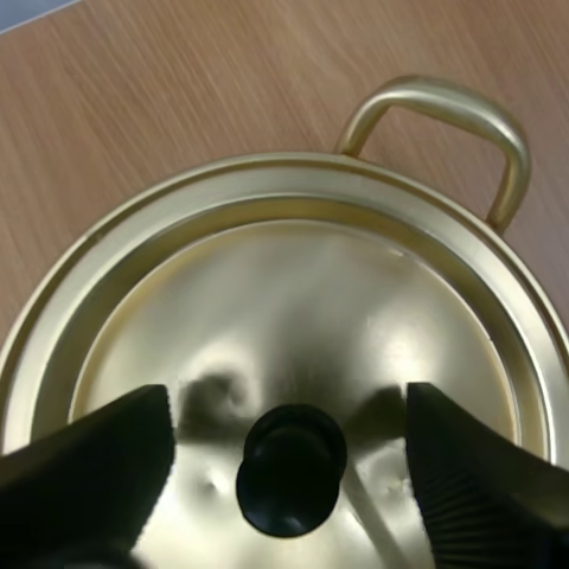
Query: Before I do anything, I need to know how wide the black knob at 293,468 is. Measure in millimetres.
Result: 24 mm
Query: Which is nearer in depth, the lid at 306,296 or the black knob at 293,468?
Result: the black knob
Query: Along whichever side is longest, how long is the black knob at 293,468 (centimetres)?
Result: 3.4 cm
